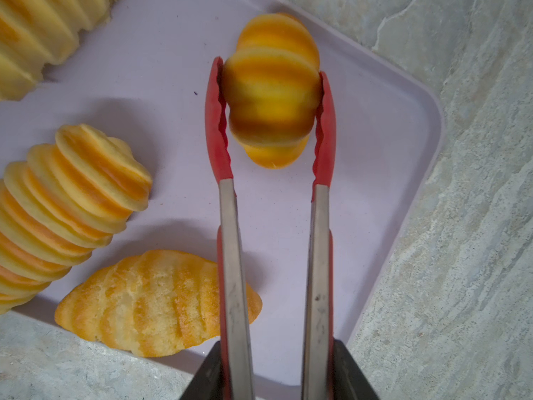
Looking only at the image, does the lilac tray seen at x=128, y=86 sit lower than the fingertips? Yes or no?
No.
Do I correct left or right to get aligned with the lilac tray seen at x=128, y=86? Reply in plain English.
To line up with the lilac tray seen at x=128, y=86, the gripper must shift left.
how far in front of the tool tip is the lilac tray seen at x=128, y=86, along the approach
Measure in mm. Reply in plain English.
Along the gripper's pointing direction, the lilac tray seen at x=128, y=86 lies ahead of the fingertips by 136 mm.
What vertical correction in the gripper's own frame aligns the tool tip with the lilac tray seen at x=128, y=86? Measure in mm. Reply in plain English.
The TCP, moving up or down in the gripper frame to center on the lilac tray seen at x=128, y=86, needs to go 89 mm up.
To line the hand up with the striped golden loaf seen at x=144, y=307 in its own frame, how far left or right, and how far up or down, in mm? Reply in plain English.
The alignment correction needed for the striped golden loaf seen at x=144, y=307 in the gripper's own frame is 80 mm left and 24 mm down.
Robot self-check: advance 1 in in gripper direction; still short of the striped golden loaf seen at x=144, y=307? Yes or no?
yes
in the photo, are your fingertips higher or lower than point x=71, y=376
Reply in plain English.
In the photo, the fingertips appear higher than point x=71, y=376.
